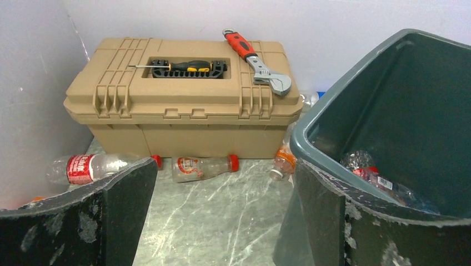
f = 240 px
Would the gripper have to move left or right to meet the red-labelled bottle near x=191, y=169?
Left, judging by the image.

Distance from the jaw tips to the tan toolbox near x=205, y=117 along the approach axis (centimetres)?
Approx. 22 cm.

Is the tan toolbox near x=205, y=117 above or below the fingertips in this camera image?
In the camera image, the tan toolbox near x=205, y=117 is above the fingertips.

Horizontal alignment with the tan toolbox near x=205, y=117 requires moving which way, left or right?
The answer is left.

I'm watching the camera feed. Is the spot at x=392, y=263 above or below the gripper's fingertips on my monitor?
The spot at x=392, y=263 appears below the gripper's fingertips in the image.

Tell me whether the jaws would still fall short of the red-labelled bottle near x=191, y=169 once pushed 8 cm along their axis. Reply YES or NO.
YES

